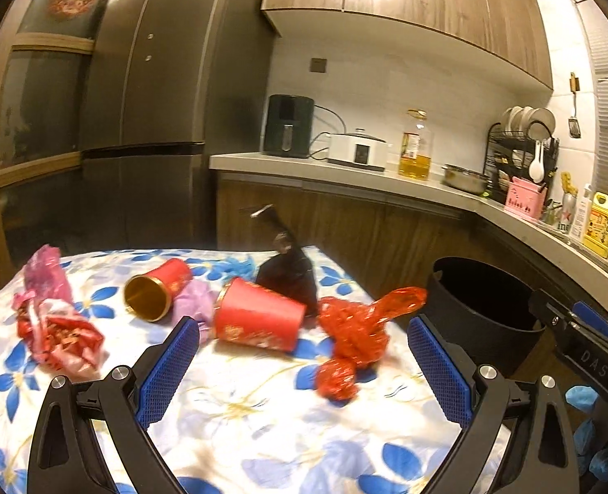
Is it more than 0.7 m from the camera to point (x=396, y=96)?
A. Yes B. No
A
